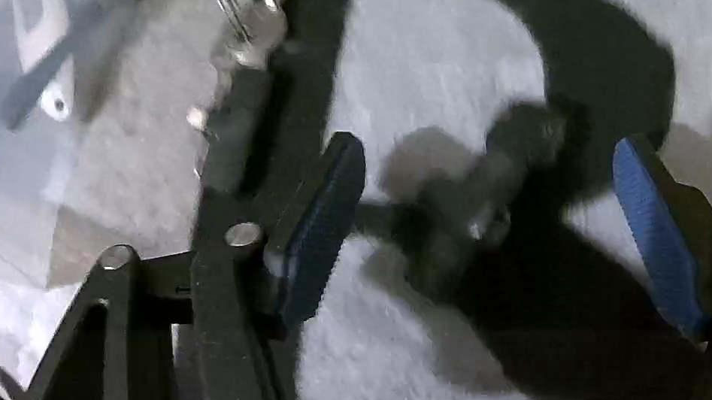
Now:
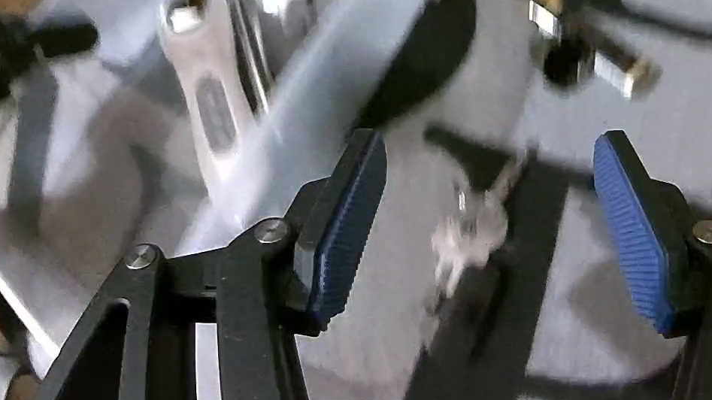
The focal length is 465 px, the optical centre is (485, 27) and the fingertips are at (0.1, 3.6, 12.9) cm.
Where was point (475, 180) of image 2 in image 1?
out of view
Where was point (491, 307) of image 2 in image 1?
[268, 115]
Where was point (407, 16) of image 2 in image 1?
out of view
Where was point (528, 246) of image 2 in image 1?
[311, 43]
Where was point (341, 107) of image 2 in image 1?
out of view
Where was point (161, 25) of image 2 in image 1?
out of view
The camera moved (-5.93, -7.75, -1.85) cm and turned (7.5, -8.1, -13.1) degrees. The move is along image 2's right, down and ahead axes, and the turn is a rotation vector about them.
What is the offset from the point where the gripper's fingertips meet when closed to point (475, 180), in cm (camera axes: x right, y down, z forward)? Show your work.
In image 1: out of view, so can't triangulate
Depth by eye ≈ 20.0 cm
Right of the camera ≈ -0.5 cm
Down from the camera ≈ 6.9 cm
From the fingertips = (right, down, depth) - fingertips = (-0.5, 6.9, 20.0) - (0.1, 3.6, 12.9) = (-0.6, 3.3, 7.1) cm
Between the fingers? no
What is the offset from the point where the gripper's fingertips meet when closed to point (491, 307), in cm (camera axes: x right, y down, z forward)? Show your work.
In image 1: (268, 115)
Lens distortion: too large to triangulate
Depth by eye ≈ 16.0 cm
Right of the camera ≈ 0.2 cm
Down from the camera ≈ 11.1 cm
From the fingertips = (right, down, depth) - fingertips = (0.2, 11.1, 16.0) - (0.1, 3.6, 12.9) = (0.1, 7.5, 3.1) cm
Between the fingers? no
